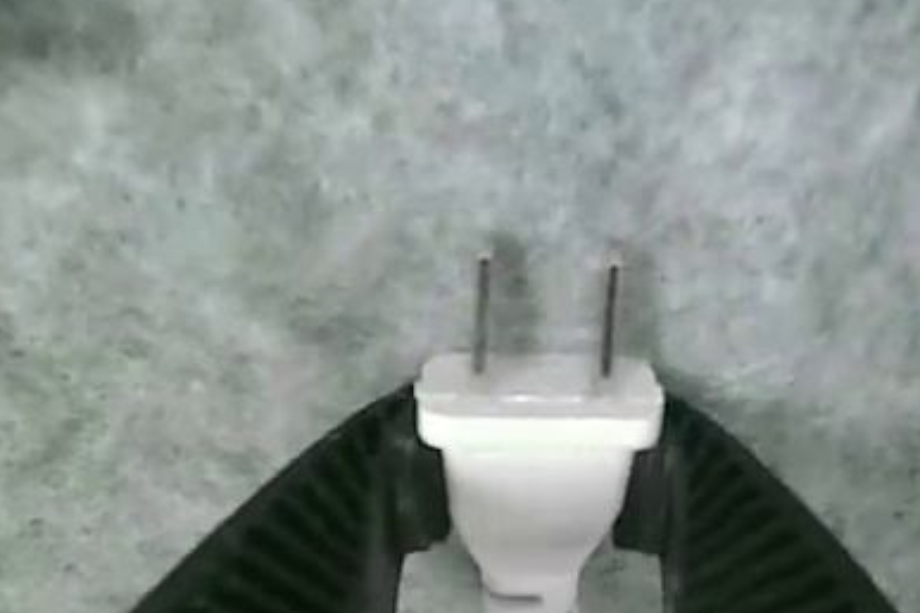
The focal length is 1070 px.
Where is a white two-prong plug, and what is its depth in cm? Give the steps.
Position in the image: (536, 433)
Edge pixels: (450, 495), (657, 434)
Size in pixels = √((657 − 450)² + (495 − 434)²) = 216 px
Actual size ≈ 2.2 cm
Distance from the camera = focal length × actual size / size in pixels = 1070 × 2.2 / 216 = 10.9 cm
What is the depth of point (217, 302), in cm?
11.4
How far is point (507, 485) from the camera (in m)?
0.11
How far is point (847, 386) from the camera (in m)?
0.12
